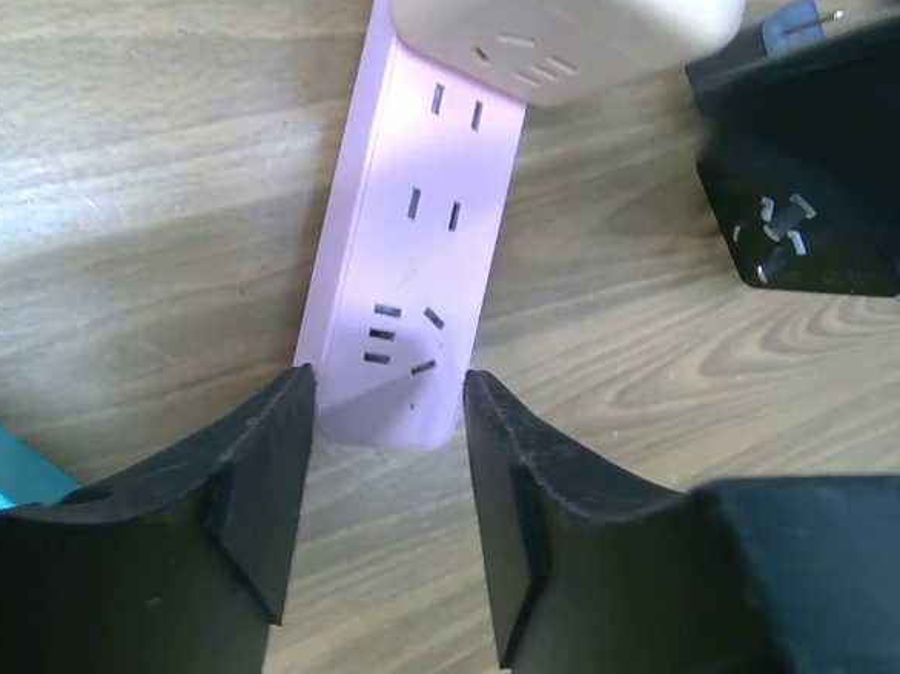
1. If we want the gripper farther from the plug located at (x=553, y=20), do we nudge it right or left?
Left.
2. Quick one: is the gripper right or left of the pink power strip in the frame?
Left.
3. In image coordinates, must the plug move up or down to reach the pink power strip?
Down.
